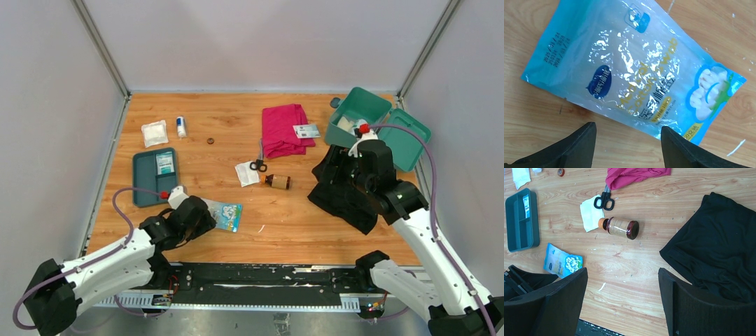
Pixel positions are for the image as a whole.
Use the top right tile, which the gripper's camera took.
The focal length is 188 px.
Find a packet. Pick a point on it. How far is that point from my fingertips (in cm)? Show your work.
Where the fingertips would meet: pixel (627, 129), depth ≈ 14.9 cm
Packet: pixel (632, 82), depth ≈ 13.9 cm
Forward = object depth - fingertip depth = 13.9 - 14.9 = -1.0 cm
Right of the fingertips ≈ 0.4 cm
Down from the fingertips ≈ -3.6 cm
Straight-line distance = √(forward² + right² + down²) = √((-1.0)² + 0.4² + (-3.6)²) = 3.8 cm
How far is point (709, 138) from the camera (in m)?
0.214
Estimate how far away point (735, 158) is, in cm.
24.8
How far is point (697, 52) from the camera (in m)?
0.151
